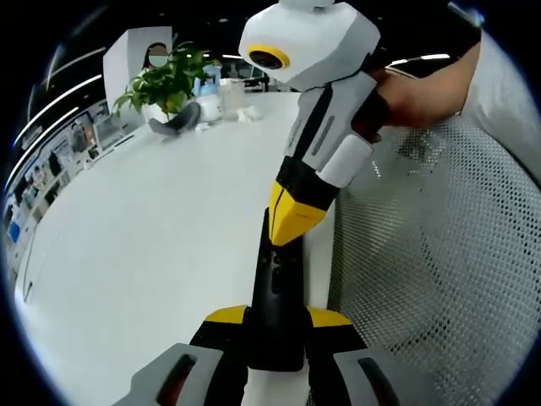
The distance between the lens and the spot at pixel (325,85) is 9.4 cm.
The distance between the lens and the spot at pixel (265,320) is 9.6 cm.
The distance between the lens and the spot at pixel (168,301) is 12.2 cm.
The distance between the lens and the spot at pixel (349,174) is 9.1 cm.
The distance between the lens and the spot at pixel (221,129) is 42.6 cm.
